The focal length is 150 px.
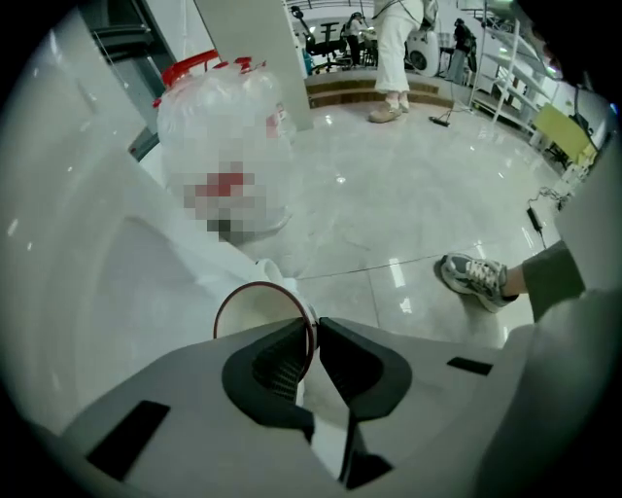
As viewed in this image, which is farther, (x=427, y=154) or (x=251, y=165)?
(x=427, y=154)

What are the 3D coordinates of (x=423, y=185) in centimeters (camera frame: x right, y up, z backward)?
(43.9, 24.4, -47.2)

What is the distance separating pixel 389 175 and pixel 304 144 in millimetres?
558

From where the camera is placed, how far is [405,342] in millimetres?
63

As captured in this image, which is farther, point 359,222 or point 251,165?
point 359,222

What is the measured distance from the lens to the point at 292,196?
0.57 meters

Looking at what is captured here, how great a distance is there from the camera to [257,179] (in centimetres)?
37.0

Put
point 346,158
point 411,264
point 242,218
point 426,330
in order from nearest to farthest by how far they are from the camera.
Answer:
point 426,330, point 411,264, point 242,218, point 346,158

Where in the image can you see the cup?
[255,314]

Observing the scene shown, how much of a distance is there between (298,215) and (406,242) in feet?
1.19

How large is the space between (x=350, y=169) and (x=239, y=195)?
46.9cm

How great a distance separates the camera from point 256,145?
1.031 ft

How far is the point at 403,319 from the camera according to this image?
0.30 m

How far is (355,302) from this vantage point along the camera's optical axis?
1.140 ft

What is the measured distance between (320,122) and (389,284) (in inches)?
49.58

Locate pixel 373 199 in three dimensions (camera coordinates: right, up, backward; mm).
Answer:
(219, 167, -483)

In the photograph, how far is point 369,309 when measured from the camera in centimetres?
33.0

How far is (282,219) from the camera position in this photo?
0.51 metres
